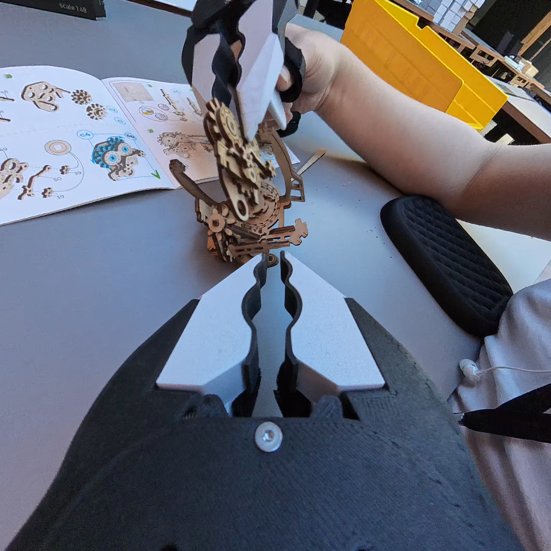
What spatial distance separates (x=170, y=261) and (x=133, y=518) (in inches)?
5.59

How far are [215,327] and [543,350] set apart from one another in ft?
0.833

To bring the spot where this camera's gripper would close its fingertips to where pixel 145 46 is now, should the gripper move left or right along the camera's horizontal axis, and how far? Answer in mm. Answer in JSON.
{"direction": "left", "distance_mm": 150}

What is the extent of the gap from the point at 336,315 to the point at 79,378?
13.1 cm

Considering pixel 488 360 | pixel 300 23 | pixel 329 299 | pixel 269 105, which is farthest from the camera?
pixel 300 23

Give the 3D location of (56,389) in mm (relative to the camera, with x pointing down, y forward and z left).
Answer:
(55, 112, 107)

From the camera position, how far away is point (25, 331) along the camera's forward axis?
0.118 metres

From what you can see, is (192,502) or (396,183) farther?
(396,183)

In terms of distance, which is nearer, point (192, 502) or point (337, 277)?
point (192, 502)

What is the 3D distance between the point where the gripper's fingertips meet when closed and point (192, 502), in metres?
0.125

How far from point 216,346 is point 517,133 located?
6.052 feet

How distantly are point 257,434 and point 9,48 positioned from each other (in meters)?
0.350

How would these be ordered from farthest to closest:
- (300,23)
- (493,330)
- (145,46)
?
(300,23) → (145,46) → (493,330)

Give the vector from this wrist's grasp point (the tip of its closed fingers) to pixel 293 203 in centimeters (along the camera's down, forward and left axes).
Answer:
(-6.0, 8.6, -1.9)

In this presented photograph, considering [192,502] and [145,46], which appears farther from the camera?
[145,46]

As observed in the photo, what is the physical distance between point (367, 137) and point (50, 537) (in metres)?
0.352

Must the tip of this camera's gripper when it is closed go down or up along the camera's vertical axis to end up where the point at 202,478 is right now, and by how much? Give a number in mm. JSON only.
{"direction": "down", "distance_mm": 53}

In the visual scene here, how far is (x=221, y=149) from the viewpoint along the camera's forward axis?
0.386 ft

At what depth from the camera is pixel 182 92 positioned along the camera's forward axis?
0.255 metres

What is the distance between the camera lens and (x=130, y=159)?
0.605ft

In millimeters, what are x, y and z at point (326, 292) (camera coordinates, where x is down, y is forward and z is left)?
(7, 99, -22)

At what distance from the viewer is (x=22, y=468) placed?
0.097 meters

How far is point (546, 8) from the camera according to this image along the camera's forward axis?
13.056ft

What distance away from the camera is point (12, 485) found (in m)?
0.095

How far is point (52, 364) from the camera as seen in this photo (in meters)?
0.116

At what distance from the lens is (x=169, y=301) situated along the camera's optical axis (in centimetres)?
15.0

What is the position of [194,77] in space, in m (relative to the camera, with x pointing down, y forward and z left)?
(-0.139, 0.162, 0.057)
